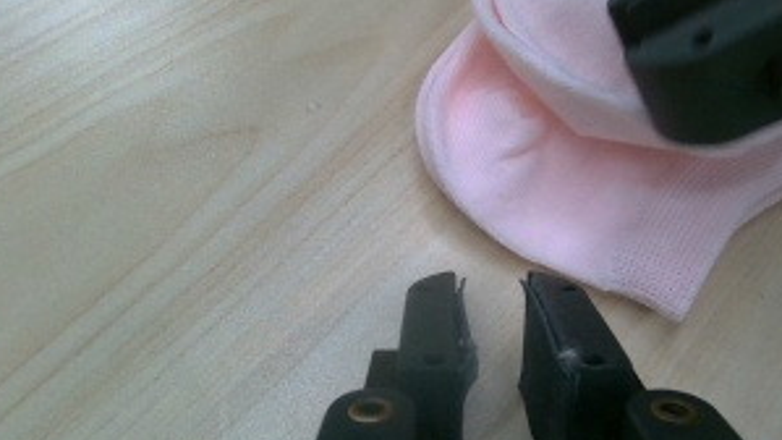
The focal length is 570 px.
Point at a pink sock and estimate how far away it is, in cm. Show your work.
Pixel: (618, 208)
Edge pixels: (459, 40), (738, 225)
Size in the image = √((738 - 459)² + (225 - 40)²) = 335 px
Real size ≈ 8.2 cm
Depth = focal length × real size / size in the image = 570 × 8.2 / 335 = 14.0 cm
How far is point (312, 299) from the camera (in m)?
0.119
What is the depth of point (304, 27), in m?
0.147
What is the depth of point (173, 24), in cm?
14.3
